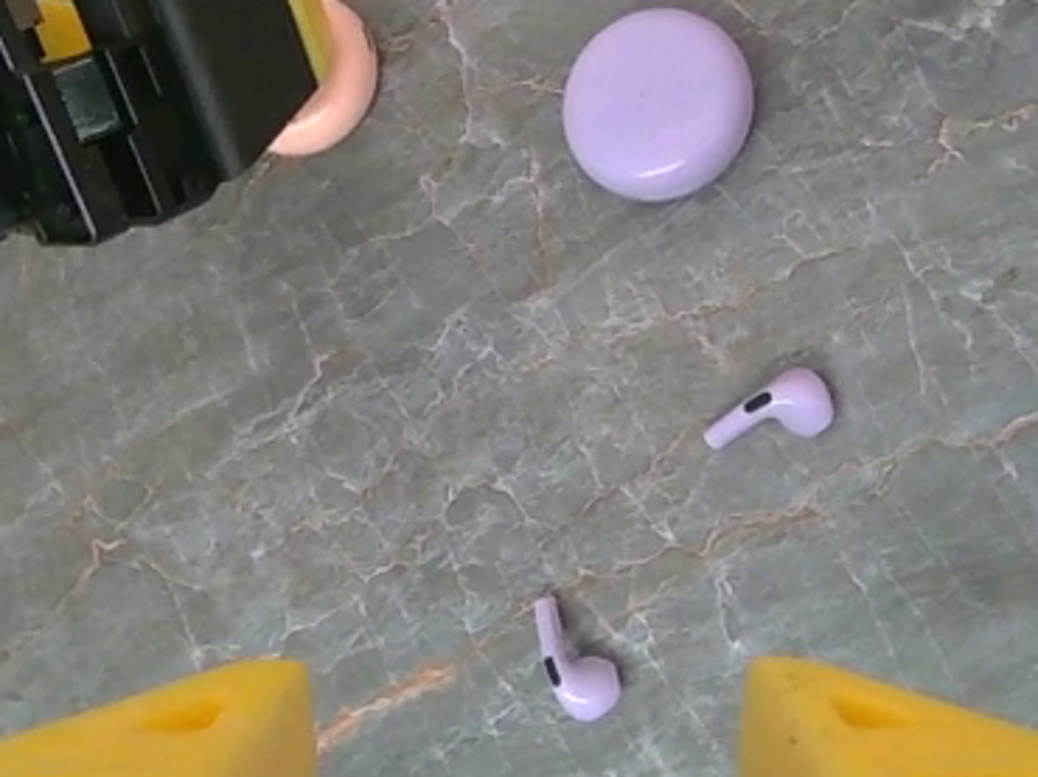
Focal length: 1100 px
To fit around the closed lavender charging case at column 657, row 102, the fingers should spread 4.9 cm.
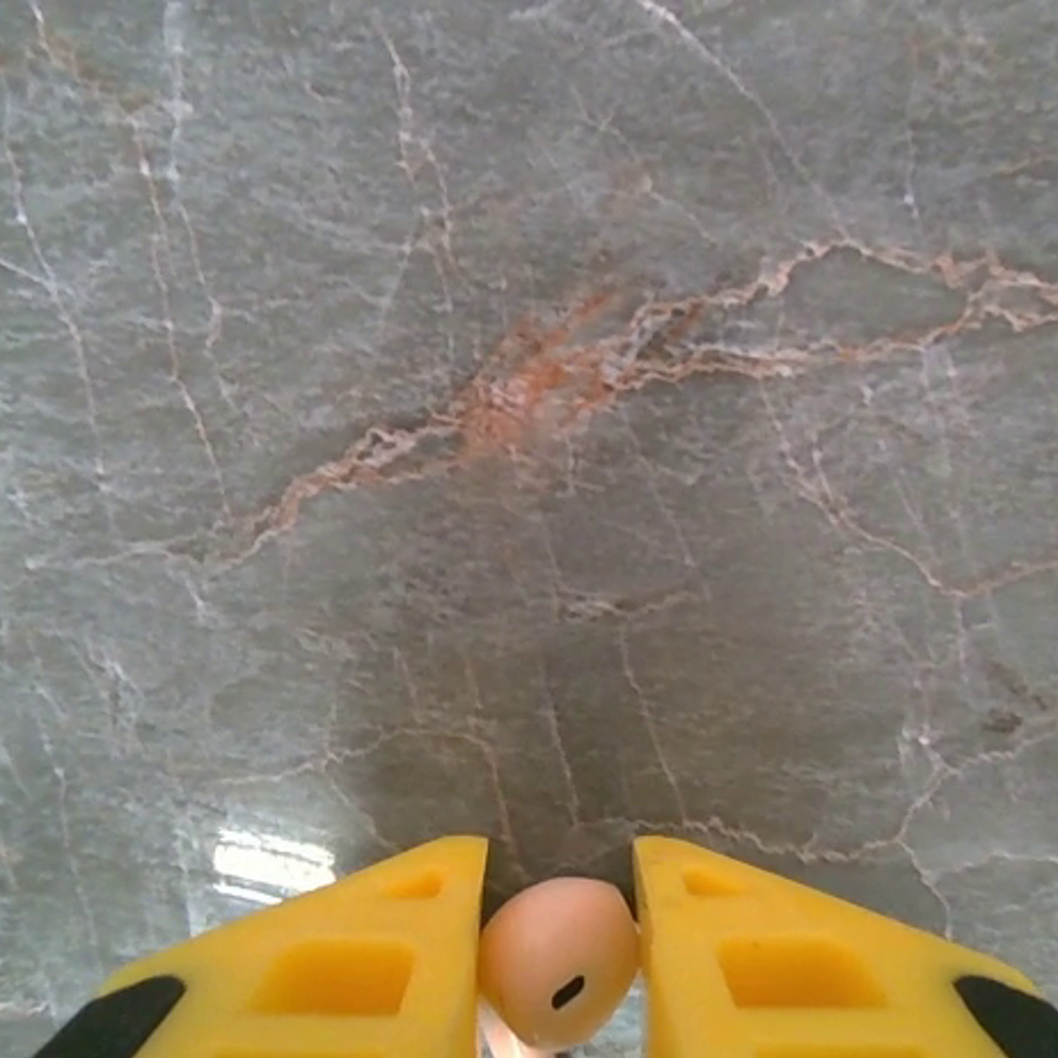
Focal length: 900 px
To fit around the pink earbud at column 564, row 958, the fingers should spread 1.6 cm.
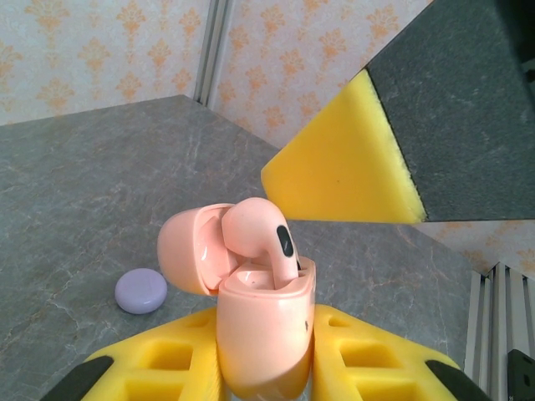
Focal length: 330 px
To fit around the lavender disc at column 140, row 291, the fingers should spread 4.9 cm.
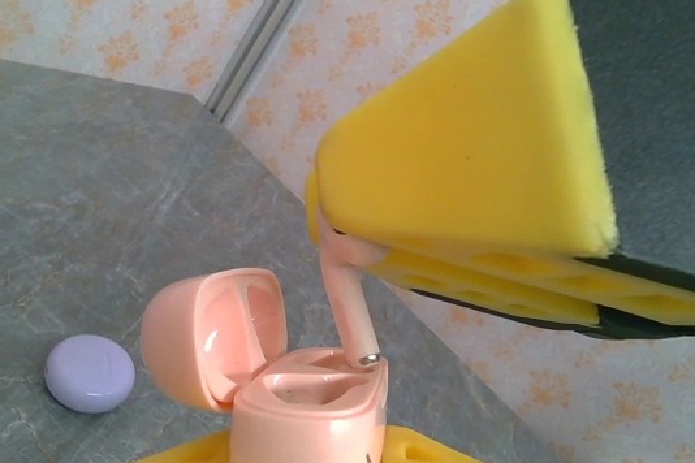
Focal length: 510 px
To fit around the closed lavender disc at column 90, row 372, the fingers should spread 4.9 cm.
